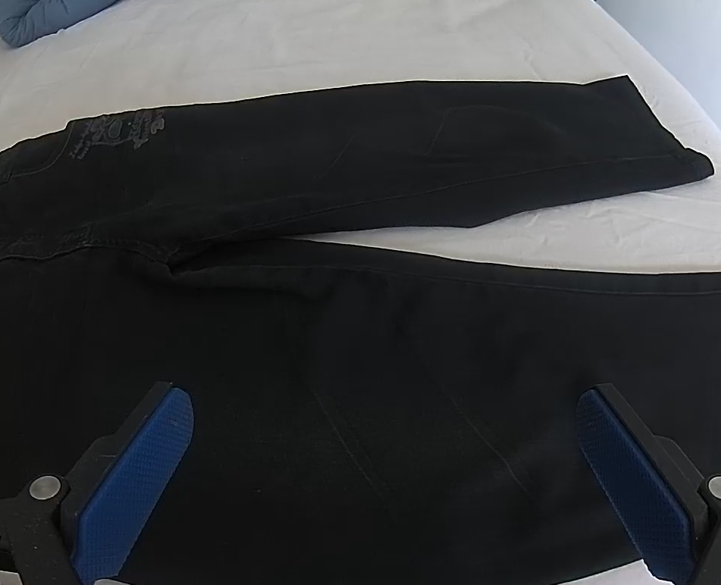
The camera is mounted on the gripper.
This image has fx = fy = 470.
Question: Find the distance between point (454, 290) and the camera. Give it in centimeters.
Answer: About 27.5 centimeters

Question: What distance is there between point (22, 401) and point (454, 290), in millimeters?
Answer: About 286 millimeters

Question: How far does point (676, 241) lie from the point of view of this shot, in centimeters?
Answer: About 28.4 centimeters

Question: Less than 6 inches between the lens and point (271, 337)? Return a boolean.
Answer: False

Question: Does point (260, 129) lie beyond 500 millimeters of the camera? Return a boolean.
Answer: False

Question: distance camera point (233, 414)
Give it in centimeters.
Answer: About 23.6 centimeters

